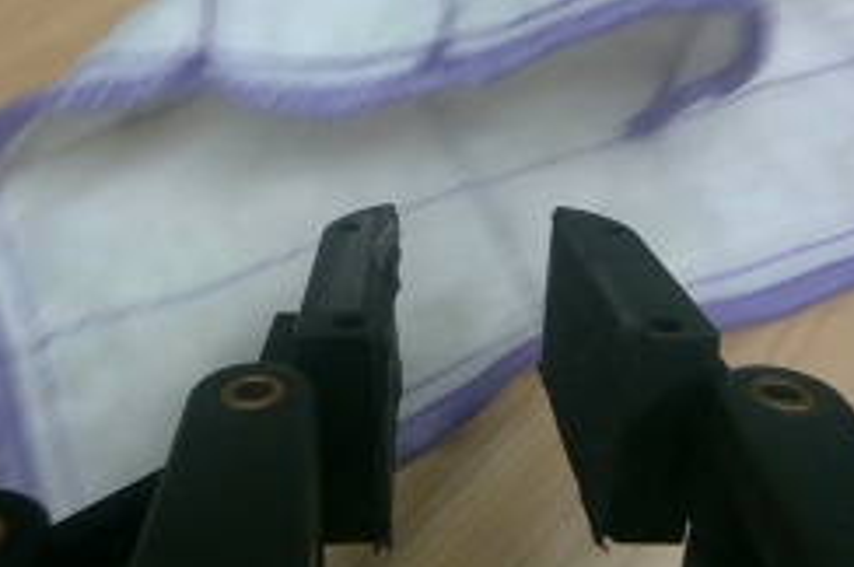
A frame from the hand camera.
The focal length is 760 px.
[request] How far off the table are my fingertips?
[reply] 0.030 meters
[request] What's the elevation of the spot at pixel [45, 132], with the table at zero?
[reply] 0.000 meters
